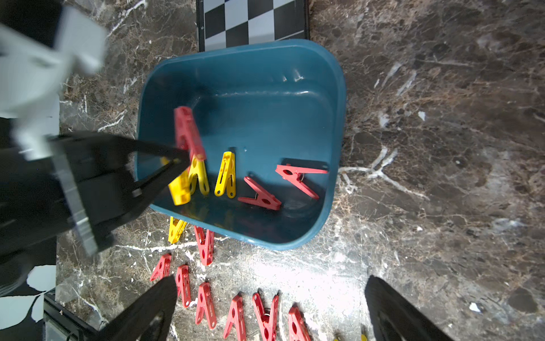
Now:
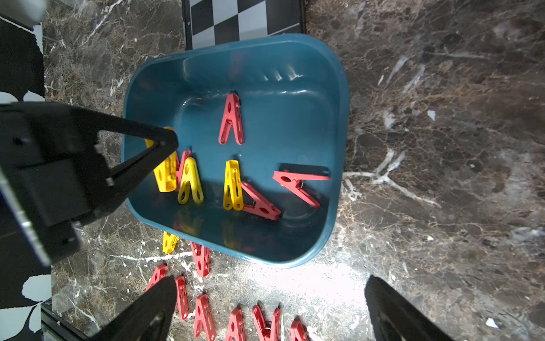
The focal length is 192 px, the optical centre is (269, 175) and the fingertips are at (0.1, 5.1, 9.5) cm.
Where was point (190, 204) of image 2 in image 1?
[197, 195]
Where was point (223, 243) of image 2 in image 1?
[227, 228]
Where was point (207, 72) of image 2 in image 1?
[217, 73]
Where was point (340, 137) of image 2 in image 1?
[337, 134]
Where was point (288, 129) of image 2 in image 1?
[291, 127]
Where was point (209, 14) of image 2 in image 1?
[222, 20]
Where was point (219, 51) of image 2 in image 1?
[229, 54]
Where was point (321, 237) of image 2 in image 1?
[316, 223]
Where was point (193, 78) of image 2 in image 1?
[203, 78]
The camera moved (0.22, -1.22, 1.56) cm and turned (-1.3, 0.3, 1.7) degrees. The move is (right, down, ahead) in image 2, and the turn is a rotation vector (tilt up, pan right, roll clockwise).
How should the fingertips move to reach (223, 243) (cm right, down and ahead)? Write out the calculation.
Same point in image 1: (227, 228)
Lens distortion: small
Without the rotation = (227, 228) rotated by (1.3, -0.3, -1.7) degrees = (228, 225)
Shift in y = 225 − 243 = -18 px
Pixels from centre = 225 − 175 = 50 px
Depth = (focal length × move down − pixels from centre × move ahead) ÷ shift = (192 × (-1.22) − 50 × 1.56) ÷ (-18) = (-234.24 − 78) ÷ (-18) = -312.24 ÷ (-18) = 17.3 cm
Right of the camera ≈ -4.1 cm
Down from the camera ≈ 5.8 cm
From the fingertips = (right, down, depth) − fingertips = (-4.1, 5.8, 17.3) − (0.1, 5.1, 9.5) = (-4.2, 0.7, 7.8) cm
Between the fingers? no
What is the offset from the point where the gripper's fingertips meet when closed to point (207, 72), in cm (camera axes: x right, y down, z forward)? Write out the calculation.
Same point in image 1: (217, 73)
Lens distortion: small
Without the rotation = (217, 73) rotated by (1.3, -0.3, -1.7) degrees = (212, 69)
Shift in x = 212 − 207 = 5 px, too small to triangulate
Depth ≈ 20.2 cm
Right of the camera ≈ -6.5 cm
Down from the camera ≈ -10.0 cm
From the fingertips = (right, down, depth) − fingertips = (-6.5, -10.0, 20.2) − (0.1, 5.1, 9.5) = (-6.6, -15.1, 10.7) cm
Between the fingers? no
